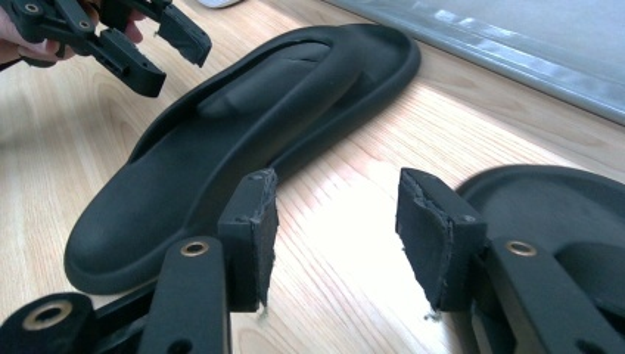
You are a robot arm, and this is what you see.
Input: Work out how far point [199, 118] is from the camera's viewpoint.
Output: 22.8 centimeters
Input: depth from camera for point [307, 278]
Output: 17.8 centimeters
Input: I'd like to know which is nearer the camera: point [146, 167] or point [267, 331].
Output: point [267, 331]
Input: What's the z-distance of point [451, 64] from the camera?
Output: 25.1 centimeters
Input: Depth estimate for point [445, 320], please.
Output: 15.2 centimeters
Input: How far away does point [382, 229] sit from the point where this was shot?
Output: 18.5 centimeters
